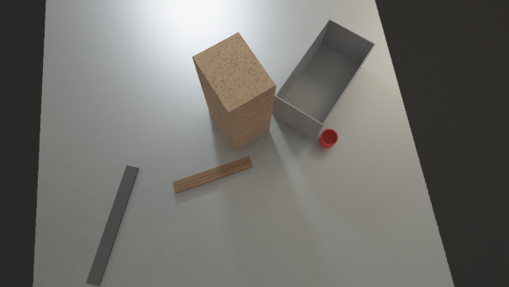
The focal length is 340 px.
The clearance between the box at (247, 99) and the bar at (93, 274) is 18 cm.
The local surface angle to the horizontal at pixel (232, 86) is 0°.
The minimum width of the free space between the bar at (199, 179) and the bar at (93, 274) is 8 cm.
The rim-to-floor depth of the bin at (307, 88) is 9 cm.
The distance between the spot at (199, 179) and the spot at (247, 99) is 24 cm.
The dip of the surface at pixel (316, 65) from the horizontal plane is 0°.
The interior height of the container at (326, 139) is 2 cm.
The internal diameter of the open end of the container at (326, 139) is 3 cm.
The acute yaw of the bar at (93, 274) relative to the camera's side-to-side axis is 77°.
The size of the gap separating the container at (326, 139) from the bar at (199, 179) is 15 cm.
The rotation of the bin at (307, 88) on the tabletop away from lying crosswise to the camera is 56°.
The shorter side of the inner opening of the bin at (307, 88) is 10 cm.
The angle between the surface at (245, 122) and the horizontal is 90°.
